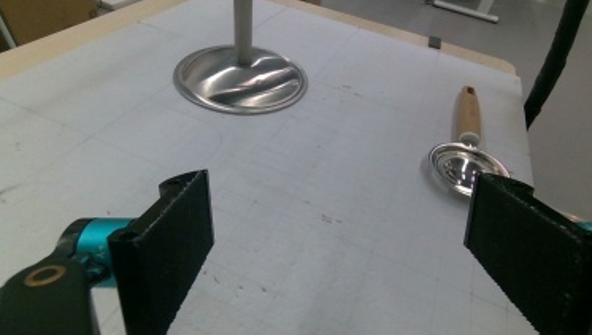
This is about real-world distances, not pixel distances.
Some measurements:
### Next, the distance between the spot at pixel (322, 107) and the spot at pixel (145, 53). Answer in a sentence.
The distance separating the spot at pixel (322, 107) and the spot at pixel (145, 53) is roughly 22.2 centimetres.

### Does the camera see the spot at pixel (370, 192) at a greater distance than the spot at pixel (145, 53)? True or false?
false

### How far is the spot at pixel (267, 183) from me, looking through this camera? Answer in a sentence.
The image puts the spot at pixel (267, 183) at a depth of 28.3 centimetres.

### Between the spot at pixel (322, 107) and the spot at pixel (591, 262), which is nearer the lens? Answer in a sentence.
Between the spot at pixel (591, 262) and the spot at pixel (322, 107), the one more in the foreground is the spot at pixel (591, 262).

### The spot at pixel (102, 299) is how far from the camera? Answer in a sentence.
The camera sees the spot at pixel (102, 299) at a depth of 20.2 centimetres.

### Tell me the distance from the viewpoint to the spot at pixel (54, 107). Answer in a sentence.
From where the picture was taken, the spot at pixel (54, 107) is about 32.4 centimetres away.

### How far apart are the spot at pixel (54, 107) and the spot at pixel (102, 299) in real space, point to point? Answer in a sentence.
The real-world distance between the spot at pixel (54, 107) and the spot at pixel (102, 299) is approximately 21.1 centimetres.

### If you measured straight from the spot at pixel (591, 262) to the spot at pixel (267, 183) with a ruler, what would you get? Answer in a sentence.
Measured point to point, the spot at pixel (591, 262) and the spot at pixel (267, 183) are 23.6 centimetres apart.

